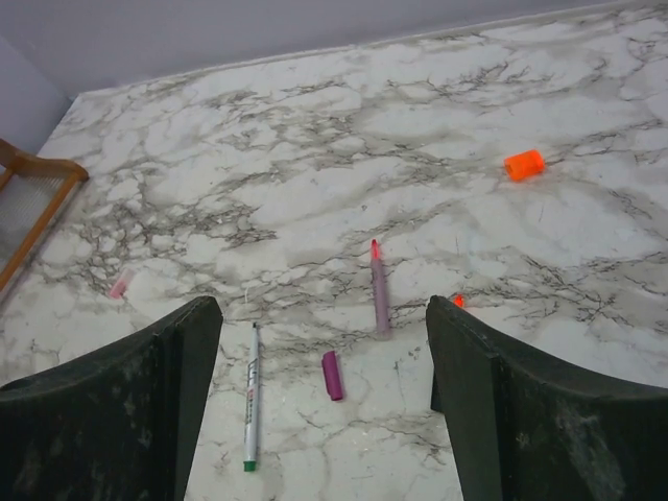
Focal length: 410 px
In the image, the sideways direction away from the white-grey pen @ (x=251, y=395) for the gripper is right.
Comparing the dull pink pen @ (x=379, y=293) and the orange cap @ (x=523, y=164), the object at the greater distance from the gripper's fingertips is the orange cap.
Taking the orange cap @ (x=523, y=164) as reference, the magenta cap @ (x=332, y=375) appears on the left side in the photo.
